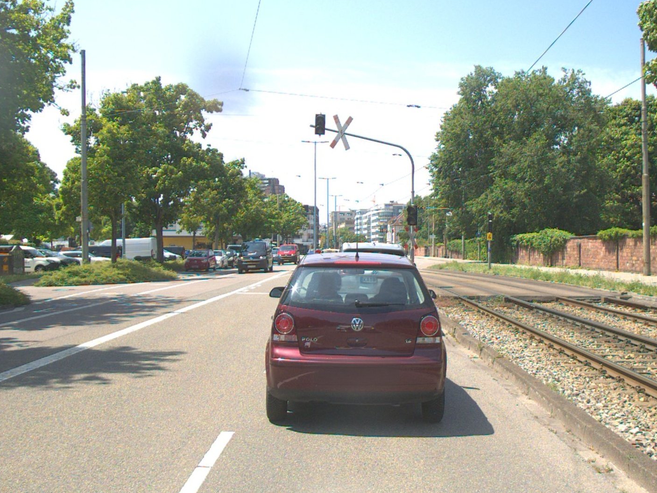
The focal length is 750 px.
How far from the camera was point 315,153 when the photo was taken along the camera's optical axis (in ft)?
212

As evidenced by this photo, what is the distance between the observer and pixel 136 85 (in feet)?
162

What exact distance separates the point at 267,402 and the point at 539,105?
2591 inches

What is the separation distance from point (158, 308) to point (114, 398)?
12.2 metres

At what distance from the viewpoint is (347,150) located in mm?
29024

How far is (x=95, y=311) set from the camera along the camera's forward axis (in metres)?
19.3

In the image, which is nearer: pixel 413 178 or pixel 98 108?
pixel 413 178

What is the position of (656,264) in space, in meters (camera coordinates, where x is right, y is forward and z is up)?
(15.76, 35.60, -0.84)

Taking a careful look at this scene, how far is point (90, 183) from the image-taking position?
39278 millimetres

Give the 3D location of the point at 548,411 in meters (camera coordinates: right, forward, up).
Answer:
(2.18, 7.38, -1.56)

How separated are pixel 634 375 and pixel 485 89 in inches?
2578

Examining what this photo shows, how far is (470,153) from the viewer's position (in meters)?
70.1

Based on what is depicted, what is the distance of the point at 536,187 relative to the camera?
65.2 meters

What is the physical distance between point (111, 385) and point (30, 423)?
184 cm

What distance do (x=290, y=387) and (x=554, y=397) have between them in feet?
9.26

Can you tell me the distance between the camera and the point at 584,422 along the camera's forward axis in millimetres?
6420

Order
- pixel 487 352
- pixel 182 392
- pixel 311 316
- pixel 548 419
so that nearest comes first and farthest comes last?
1. pixel 311 316
2. pixel 548 419
3. pixel 182 392
4. pixel 487 352

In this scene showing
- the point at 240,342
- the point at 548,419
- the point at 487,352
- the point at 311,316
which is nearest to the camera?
the point at 311,316

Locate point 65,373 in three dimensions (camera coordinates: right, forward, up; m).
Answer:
(-3.14, 9.15, -1.44)

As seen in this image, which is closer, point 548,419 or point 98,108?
point 548,419

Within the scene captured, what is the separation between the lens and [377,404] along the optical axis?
20.0ft

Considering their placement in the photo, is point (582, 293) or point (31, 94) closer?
point (31, 94)

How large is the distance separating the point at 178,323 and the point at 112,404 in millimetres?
7851
